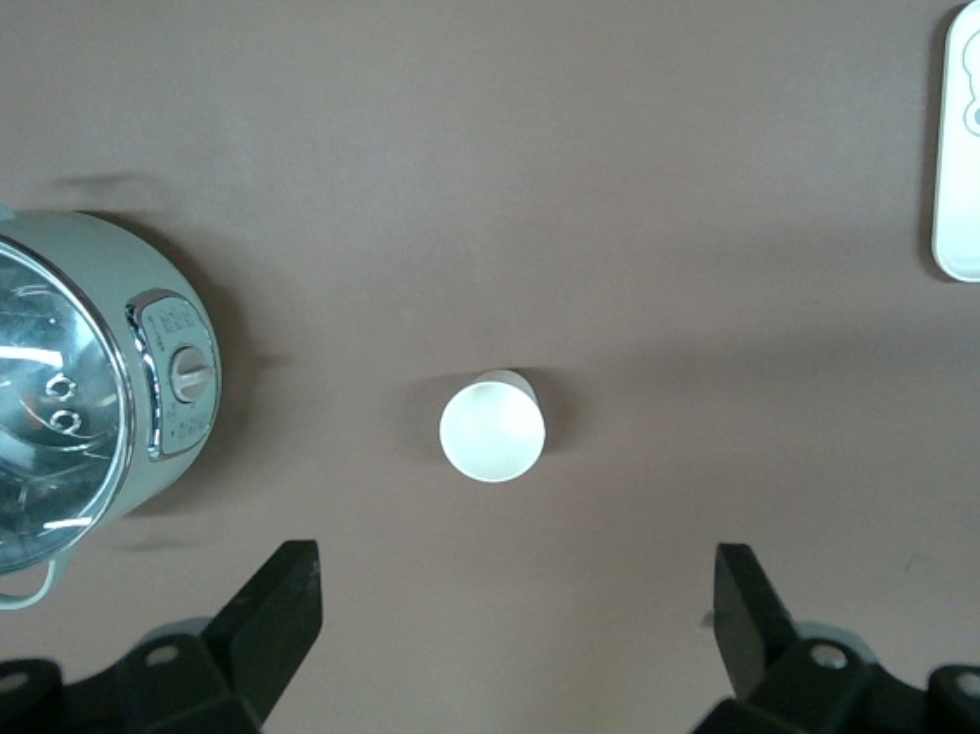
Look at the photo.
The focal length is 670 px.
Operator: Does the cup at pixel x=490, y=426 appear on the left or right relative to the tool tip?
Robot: left
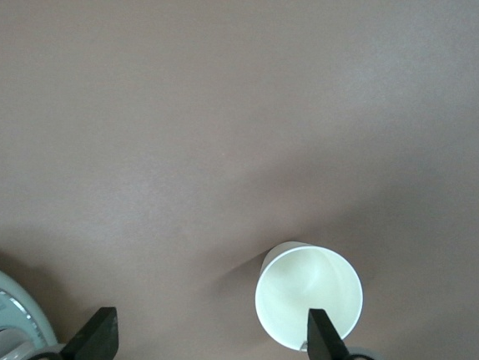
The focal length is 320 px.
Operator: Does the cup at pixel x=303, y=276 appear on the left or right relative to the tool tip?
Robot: right
